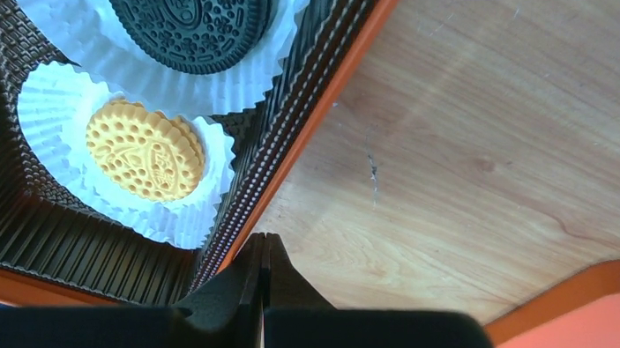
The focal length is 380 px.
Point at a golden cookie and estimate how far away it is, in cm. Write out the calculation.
Pixel: (145, 147)
Edge pixels: (87, 130), (202, 173)
Span in pixels = √((202 - 87)² + (173 - 130)²) = 123 px
Physical span ≈ 4.6 cm
Distance = focal length × physical span / span in pixels = 380 × 4.6 / 123 = 14.2 cm
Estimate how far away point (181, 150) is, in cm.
13.9
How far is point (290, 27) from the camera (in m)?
0.11
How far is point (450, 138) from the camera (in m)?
0.14
